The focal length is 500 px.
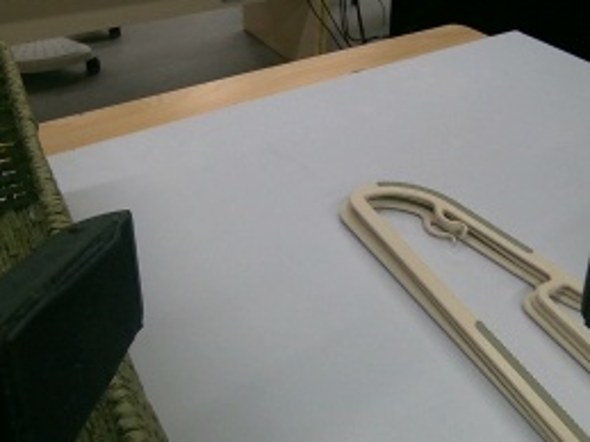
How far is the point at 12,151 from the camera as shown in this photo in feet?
1.14

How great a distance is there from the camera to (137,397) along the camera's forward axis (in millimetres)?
143

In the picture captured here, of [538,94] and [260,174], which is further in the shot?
[538,94]

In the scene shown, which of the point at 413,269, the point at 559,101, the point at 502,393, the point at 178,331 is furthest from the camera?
the point at 559,101

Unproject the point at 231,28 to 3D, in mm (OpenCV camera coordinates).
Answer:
(-282, -857, 2178)

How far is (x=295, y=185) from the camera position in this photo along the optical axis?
0.40 m

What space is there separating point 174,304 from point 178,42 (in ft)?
6.48

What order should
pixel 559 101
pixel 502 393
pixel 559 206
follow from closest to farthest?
pixel 502 393
pixel 559 206
pixel 559 101

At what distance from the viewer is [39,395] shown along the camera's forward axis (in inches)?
2.58

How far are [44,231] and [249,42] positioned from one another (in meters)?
1.89

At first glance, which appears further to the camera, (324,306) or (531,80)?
(531,80)

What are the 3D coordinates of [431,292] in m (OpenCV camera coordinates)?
(0.089, 0.046, 0.319)

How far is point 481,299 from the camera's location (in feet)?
1.05

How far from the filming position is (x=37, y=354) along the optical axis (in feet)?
0.21

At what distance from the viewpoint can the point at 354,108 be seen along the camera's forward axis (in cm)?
49.9

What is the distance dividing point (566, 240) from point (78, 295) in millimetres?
370

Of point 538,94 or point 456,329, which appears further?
point 538,94

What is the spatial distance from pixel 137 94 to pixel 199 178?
1.45 meters

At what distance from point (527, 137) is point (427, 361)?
283 millimetres

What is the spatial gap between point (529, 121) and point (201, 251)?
1.168 feet

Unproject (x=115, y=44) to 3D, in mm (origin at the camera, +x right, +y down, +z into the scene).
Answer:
(-737, -725, 2021)

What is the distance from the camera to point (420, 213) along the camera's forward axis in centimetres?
37.8

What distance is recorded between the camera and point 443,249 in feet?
1.16
